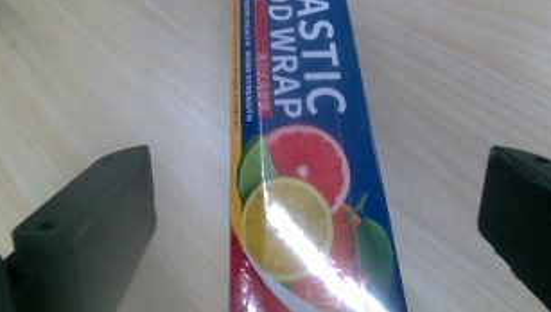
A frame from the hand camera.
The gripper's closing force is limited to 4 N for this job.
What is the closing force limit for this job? The closing force limit is 4 N.
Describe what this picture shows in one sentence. A mostly blue box of plastic food wrap with citrus fruit printed on it lies on a light wood-look surface between two dark gripper fingers.
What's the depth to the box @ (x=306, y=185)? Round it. 12 cm
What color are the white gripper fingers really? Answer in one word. Black
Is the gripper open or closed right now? It is open.
